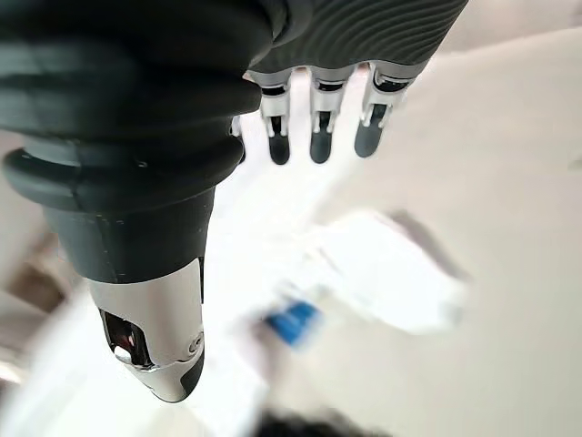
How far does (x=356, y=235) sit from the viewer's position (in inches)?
14.89

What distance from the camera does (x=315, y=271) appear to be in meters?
0.386

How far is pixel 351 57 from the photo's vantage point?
9.9 centimetres

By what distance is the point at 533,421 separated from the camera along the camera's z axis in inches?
8.43

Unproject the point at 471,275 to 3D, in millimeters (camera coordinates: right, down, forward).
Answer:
(188, 42, 281)

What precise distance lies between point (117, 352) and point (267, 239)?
41.8cm

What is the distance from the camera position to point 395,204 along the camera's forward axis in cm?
37.3

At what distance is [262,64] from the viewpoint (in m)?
0.099

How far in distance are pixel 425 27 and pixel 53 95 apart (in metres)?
0.096

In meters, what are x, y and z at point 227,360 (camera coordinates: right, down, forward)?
(-0.068, 0.173, 0.389)

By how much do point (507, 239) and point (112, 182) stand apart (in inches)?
13.45

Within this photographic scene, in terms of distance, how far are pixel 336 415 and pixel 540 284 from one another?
0.220 metres

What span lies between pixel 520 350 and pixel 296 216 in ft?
1.047

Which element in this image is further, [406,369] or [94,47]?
[406,369]

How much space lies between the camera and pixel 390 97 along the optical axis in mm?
139

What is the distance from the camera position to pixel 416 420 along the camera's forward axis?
24.9cm

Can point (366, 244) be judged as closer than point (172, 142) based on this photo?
No

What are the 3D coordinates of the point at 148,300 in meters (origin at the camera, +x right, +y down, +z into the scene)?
(-0.029, 0.015, 0.064)

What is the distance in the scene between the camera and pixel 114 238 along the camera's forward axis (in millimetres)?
53

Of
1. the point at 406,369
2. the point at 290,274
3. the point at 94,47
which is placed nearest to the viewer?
the point at 94,47

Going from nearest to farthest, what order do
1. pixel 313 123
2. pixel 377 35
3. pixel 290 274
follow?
pixel 377 35, pixel 313 123, pixel 290 274

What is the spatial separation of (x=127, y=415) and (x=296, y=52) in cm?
55.5

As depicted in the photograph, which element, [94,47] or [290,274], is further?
[290,274]
